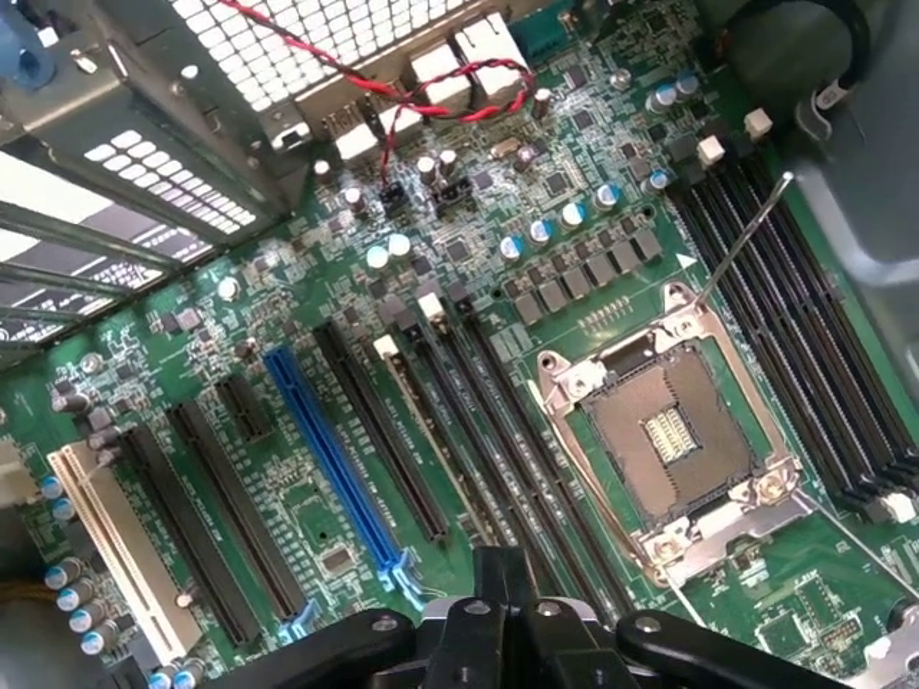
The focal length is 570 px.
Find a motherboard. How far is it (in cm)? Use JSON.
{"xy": [470, 355], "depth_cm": 21.8}
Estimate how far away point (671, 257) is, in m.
0.22
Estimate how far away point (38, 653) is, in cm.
19.8
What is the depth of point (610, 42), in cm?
22.0
